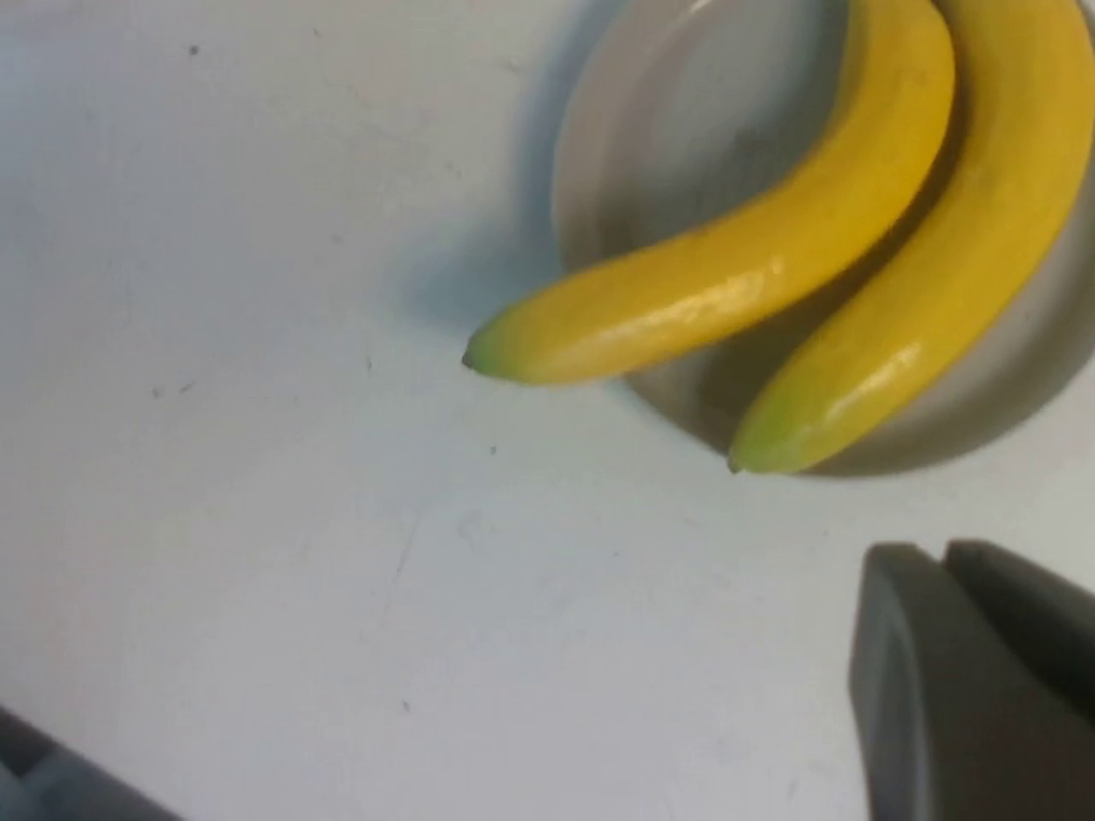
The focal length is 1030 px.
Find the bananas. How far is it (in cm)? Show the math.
Pixel: (772, 257)
Endpoints: (569, 382), (951, 46)
Apparent size = sqrt((951 - 569)**2 + (382 - 46)**2) = 509 px
Real size ~ 14.8 cm
Distance = focal length * real size / apparent size = 1030 * 14.8 / 509 = 29.9 cm
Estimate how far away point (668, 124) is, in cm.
36.1
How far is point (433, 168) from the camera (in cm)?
37.0
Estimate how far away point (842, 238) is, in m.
0.295
